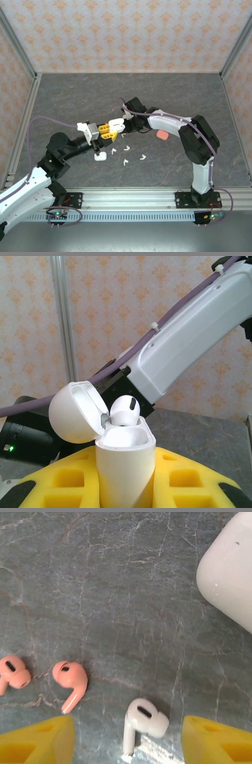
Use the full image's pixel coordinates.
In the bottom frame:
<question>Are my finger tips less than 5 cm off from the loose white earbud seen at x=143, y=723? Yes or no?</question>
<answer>Yes</answer>
